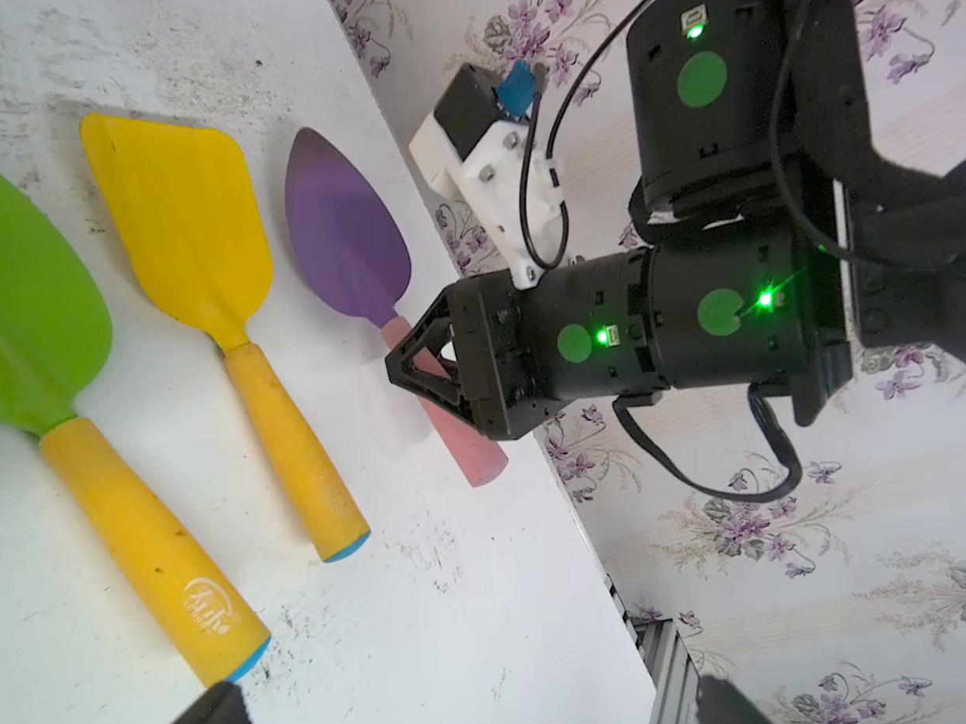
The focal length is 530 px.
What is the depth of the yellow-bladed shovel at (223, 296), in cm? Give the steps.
Real size ≈ 20.5 cm
Edge pixels: (150, 122), (334, 560)
Size in the image = √((334 − 150)² + (560 − 122)²) = 475 px
Depth = focal length × real size ÷ size in the image = 530 × 20.5 ÷ 475 = 22.9 cm
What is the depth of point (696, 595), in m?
0.55
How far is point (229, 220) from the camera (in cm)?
26.4
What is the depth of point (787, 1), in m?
0.16
